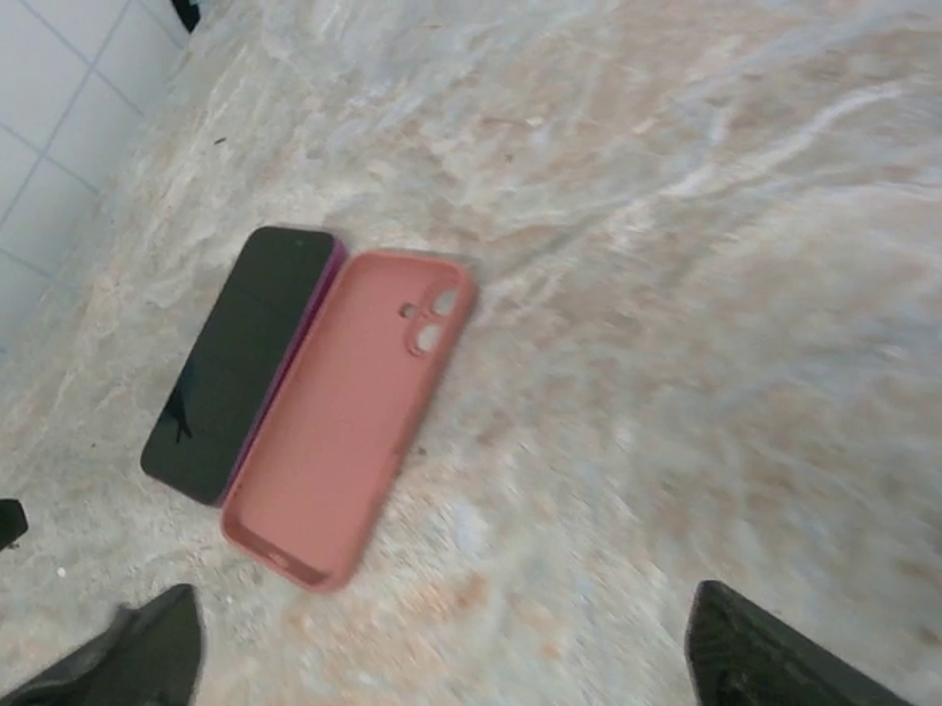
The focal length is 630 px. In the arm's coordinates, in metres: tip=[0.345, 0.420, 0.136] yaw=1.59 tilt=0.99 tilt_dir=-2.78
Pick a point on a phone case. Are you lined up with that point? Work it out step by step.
Phone case: at (305, 500)
Spot straight below the gripper: (631, 657)
Gap right in the picture: about -0.129 m
Gap up in the picture: about 0.065 m
Picture right, in the arm's axes = (cos(yaw), sin(yaw)) = (cos(1.59), sin(1.59)) = (-0.019, 1.000)
Picture up, in the arm's axes = (-sin(yaw), cos(yaw)) = (-1.000, -0.019)
Move = gap right * picture right + gap up * picture up = -0.129 * (-0.019, 1.000) + 0.065 * (-1.000, -0.019) = (-0.063, -0.130) m
Goal = tip + move = (0.345, 0.420) + (-0.063, -0.130) = (0.282, 0.290) m
Length of the move = sqrt((-0.063)^2 + (-0.130)^2) = 0.144 m
Lined up (within 0.02 m)? 0.144 >= 0.02, so no
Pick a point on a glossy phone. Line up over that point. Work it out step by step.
Glossy phone: at (272, 294)
Spot straight below the gripper: (631, 657)
Gap right in the picture: about -0.155 m
Gap up in the picture: about 0.175 m
Picture right, in the arm's axes = (cos(yaw), sin(yaw)) = (cos(1.59), sin(1.59)) = (-0.019, 1.000)
Picture up, in the arm's axes = (-sin(yaw), cos(yaw)) = (-1.000, -0.019)
Move = gap right * picture right + gap up * picture up = -0.155 * (-0.019, 1.000) + 0.175 * (-1.000, -0.019) = (-0.172, -0.158) m
Goal = tip + move = (0.345, 0.420) + (-0.172, -0.158) = (0.173, 0.262) m
Length of the move = sqrt((-0.172)^2 + (-0.158)^2) = 0.234 m
Lined up already (within 0.02 m)? 0.234 >= 0.02, so no
